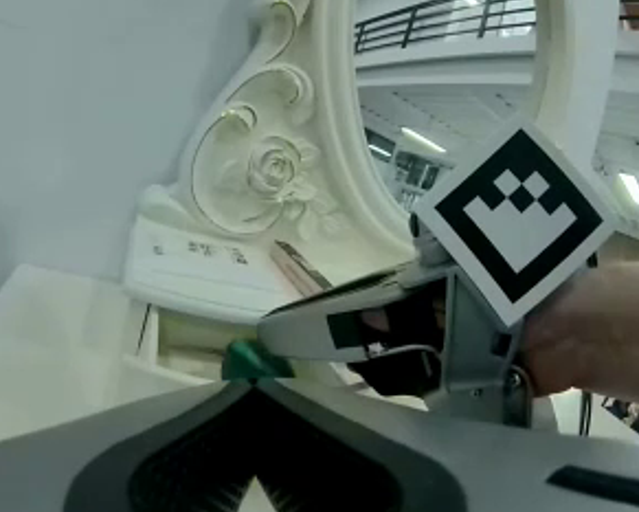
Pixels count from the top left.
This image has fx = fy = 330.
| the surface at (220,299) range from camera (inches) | 10 |
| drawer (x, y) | (174,337) |
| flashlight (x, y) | no flashlight in view |
